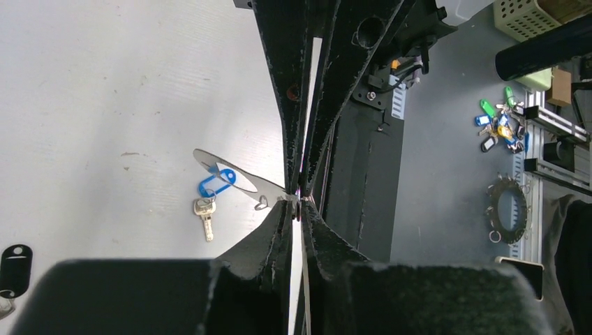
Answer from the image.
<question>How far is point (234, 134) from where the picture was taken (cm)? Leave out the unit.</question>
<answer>38.9</answer>
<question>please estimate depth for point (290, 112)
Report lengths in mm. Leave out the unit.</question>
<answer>117</answer>
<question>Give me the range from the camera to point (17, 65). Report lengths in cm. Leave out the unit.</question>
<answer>29.7</answer>
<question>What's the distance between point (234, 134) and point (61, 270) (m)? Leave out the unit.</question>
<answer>0.365</answer>
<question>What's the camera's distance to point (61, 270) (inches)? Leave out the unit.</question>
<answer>1.3</answer>
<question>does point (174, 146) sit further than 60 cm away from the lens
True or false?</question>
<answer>false</answer>
